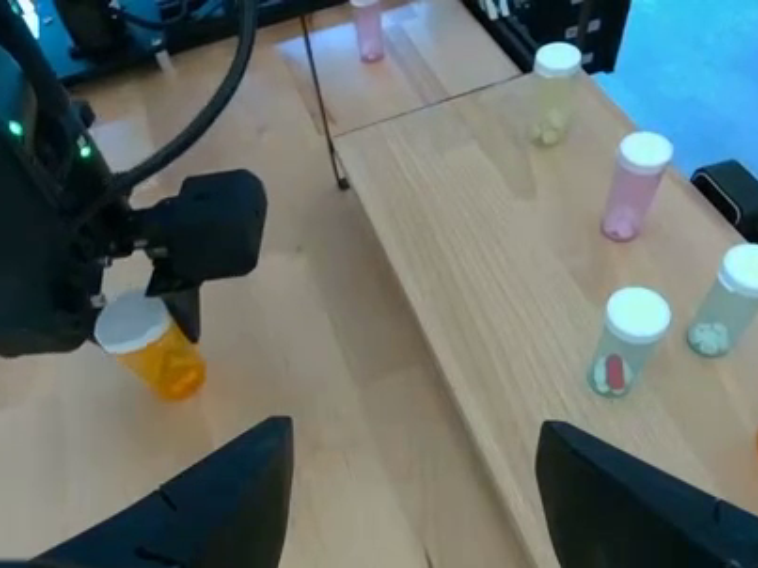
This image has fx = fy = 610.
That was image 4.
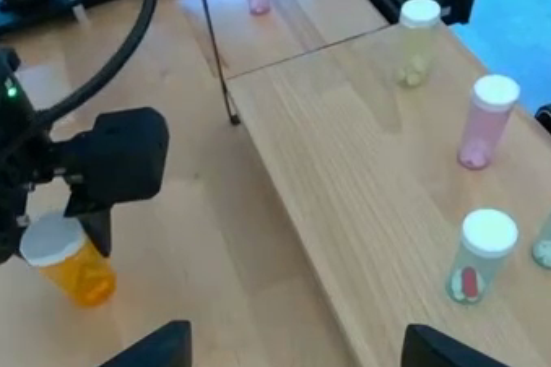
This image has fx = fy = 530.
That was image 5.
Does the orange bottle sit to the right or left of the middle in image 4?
Left.
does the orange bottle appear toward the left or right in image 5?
Left.
